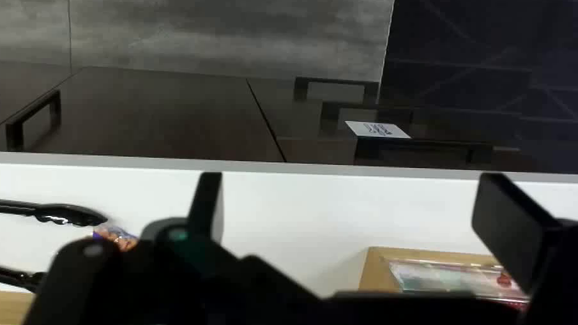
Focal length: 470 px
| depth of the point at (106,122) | 81 cm. |
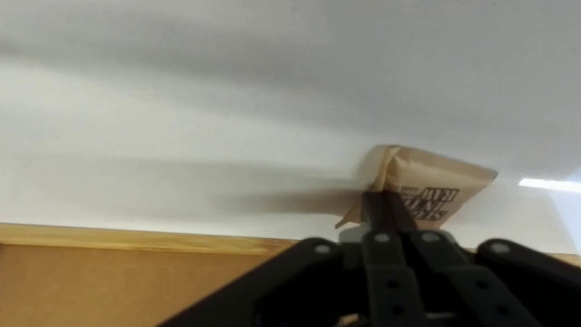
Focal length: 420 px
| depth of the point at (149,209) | 18 cm. |
